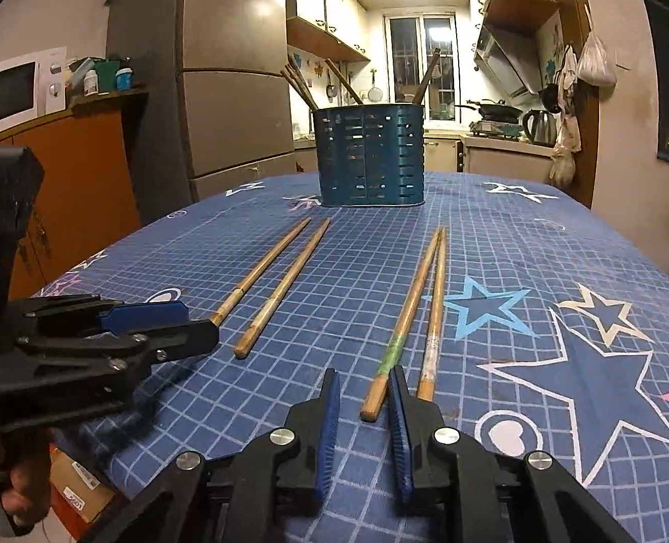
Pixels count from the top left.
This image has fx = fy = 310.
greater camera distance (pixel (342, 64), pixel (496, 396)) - pixel (342, 64)
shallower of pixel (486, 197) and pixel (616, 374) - pixel (616, 374)
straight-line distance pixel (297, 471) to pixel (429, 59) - 378.7cm
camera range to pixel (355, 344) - 15.9cm
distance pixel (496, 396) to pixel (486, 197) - 40.9cm
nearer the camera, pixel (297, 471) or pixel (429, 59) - pixel (297, 471)
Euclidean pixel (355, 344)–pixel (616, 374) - 14.3cm
